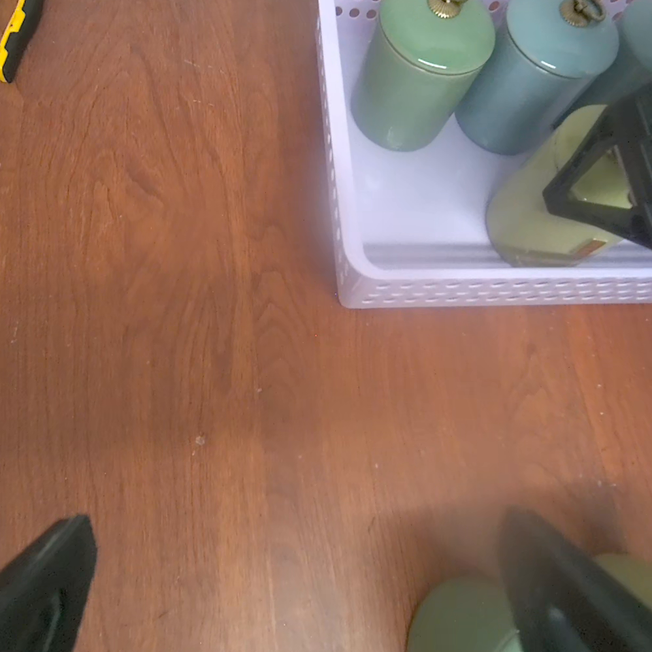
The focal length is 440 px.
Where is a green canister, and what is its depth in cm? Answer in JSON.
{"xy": [434, 38], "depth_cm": 27.8}
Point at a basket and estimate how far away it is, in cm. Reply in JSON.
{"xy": [434, 223], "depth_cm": 33.8}
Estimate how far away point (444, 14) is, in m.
0.279
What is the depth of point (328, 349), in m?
0.296
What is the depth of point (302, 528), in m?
0.260
